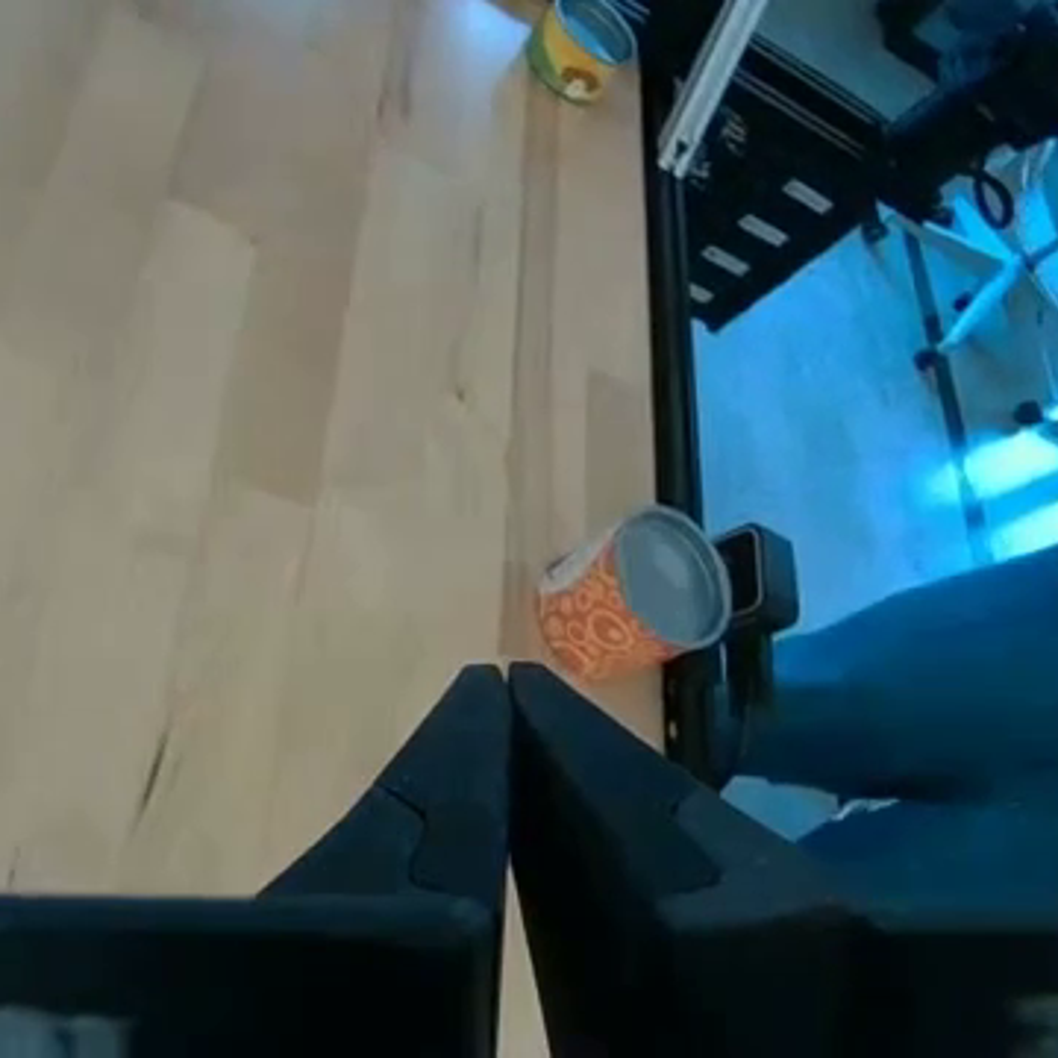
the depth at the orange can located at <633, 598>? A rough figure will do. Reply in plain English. The orange can located at <633, 598> is at a depth of 16 inches.
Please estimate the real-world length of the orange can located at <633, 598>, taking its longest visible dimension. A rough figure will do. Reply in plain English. A ruler laid along the orange can located at <633, 598> would read about 3 inches.
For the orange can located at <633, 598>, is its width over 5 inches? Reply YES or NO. NO.
